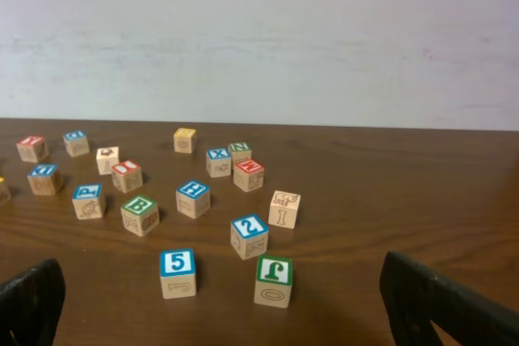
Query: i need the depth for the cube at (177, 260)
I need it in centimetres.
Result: ~27.7 centimetres.
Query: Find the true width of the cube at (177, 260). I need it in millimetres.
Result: ~29 millimetres.
